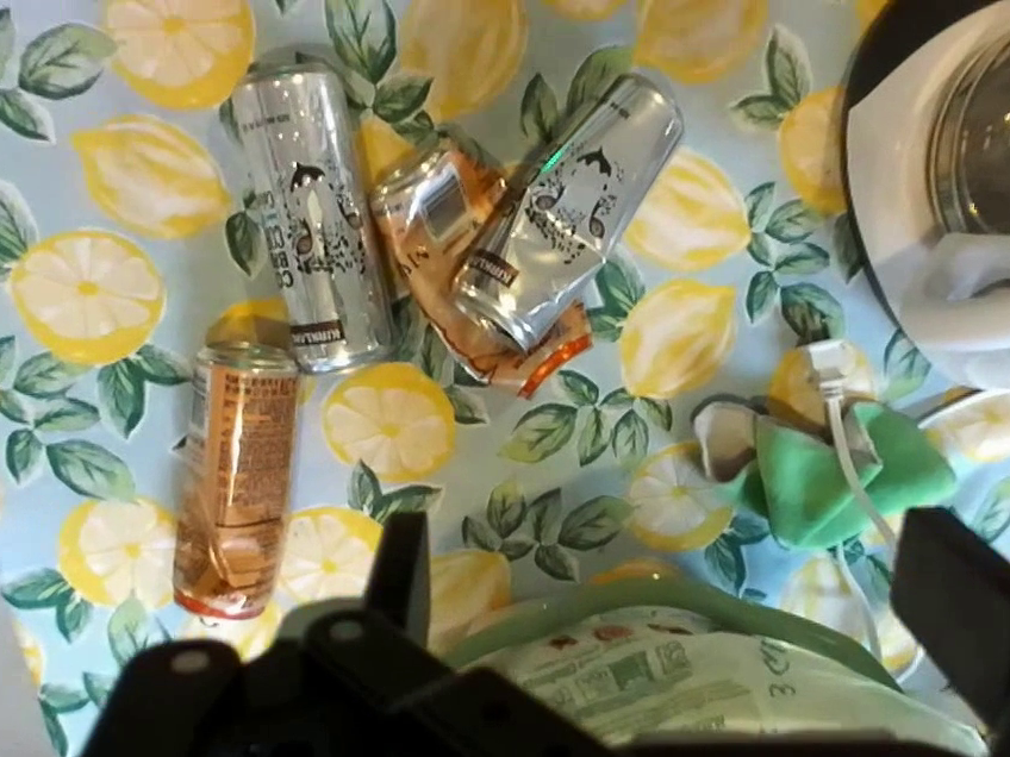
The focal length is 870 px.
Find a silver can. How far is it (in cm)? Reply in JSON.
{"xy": [293, 123], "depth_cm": 43.7}
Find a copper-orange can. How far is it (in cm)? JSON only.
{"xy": [241, 438], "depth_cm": 47.1}
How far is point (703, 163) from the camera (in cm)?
52.5
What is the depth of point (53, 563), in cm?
52.8
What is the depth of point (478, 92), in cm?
49.9
